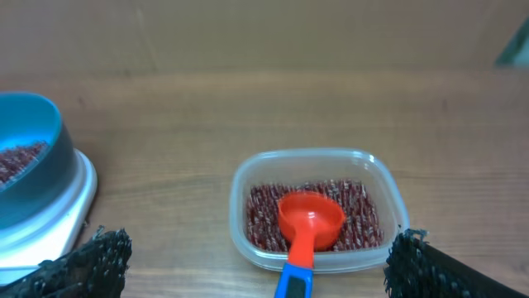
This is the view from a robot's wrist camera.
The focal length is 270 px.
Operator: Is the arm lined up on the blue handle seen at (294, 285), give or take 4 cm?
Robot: no
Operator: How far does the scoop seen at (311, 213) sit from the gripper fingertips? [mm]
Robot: Around 208 mm, I'd say.
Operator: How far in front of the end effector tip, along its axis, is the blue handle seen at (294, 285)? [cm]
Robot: 6 cm ahead.
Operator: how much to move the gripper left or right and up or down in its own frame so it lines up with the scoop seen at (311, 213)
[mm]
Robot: The sideways and vertical offset from the gripper's axis to the scoop seen at (311, 213) is 52 mm right and 115 mm down.
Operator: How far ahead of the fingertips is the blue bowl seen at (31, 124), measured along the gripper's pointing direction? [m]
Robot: About 0.24 m.
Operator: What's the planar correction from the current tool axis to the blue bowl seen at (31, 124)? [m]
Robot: The gripper should go 0.29 m left and 0.04 m down.
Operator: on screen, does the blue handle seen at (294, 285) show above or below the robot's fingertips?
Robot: The blue handle seen at (294, 285) appears below the robot's fingertips in the picture.
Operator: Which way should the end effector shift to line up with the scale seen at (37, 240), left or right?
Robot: Left, that's it.
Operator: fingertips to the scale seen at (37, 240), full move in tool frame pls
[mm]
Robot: In the gripper frame, the offset from the fingertips to the scale seen at (37, 240) is 237 mm left, 133 mm down and 140 mm forward.
